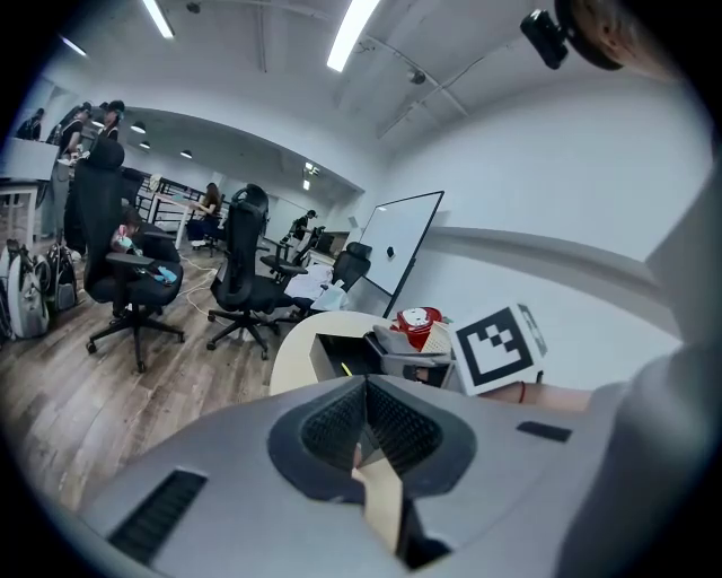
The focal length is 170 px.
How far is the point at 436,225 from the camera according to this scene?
4.062 feet

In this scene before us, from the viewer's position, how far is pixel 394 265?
1.327 meters

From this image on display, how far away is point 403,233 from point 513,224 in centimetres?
81.9

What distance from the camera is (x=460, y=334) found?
0.447 ft

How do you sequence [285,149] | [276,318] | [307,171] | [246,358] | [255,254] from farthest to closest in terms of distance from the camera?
[307,171]
[285,149]
[276,318]
[246,358]
[255,254]

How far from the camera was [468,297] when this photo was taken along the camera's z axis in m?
0.986

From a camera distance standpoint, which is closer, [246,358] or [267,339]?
[246,358]

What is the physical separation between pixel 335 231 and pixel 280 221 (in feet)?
5.736

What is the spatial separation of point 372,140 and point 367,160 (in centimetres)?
41.6

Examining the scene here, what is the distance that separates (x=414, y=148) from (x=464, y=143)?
1080 mm

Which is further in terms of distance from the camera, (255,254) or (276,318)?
(276,318)

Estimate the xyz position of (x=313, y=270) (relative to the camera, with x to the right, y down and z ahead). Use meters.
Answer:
(-0.493, -0.186, 1.659)

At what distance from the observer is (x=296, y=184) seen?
405.9cm

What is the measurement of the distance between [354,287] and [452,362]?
2354 mm

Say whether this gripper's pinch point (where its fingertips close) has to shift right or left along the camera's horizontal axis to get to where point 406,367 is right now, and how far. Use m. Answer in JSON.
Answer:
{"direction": "right", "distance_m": 0.045}

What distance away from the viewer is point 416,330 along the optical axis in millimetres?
627

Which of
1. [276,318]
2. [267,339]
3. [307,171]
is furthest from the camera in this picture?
[307,171]

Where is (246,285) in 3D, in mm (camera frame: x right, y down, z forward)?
(-724, -25, 945)

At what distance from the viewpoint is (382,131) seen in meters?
2.195

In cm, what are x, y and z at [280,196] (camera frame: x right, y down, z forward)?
(-223.5, -251.2, 405.4)

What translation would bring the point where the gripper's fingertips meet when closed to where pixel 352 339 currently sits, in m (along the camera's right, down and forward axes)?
(-0.031, 0.063, 0.274)

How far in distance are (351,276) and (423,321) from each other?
1.152 m

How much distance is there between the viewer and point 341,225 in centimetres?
387.1

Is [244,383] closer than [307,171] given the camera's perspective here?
Yes

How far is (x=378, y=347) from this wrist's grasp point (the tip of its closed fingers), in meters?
0.268

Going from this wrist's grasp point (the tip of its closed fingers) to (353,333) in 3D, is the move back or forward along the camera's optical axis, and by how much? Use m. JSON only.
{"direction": "forward", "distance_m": 0.458}

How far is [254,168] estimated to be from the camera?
3.601 meters
